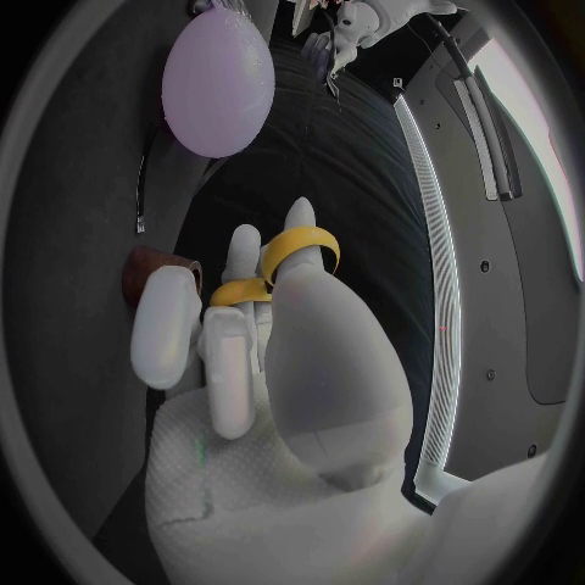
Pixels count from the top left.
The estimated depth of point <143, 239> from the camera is 8.1 inches.
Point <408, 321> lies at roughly 38.9 inches from the camera.
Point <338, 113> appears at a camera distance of 41.9 inches.
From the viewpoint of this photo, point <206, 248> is 24.6 inches away.
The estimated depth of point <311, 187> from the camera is 33.0 inches.
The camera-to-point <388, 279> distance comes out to 37.6 inches.
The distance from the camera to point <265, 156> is 30.5 inches.
